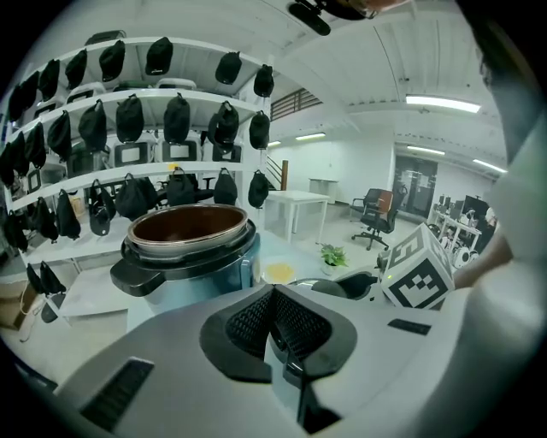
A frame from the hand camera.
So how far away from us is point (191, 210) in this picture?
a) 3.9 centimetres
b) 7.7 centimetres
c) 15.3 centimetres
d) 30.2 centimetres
d
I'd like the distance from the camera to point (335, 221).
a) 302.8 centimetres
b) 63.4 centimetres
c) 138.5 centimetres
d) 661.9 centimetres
a
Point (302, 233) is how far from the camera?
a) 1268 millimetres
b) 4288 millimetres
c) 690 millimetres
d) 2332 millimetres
d
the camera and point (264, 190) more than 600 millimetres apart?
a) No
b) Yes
b
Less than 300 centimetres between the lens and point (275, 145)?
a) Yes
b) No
b
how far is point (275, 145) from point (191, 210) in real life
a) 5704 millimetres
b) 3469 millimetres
a
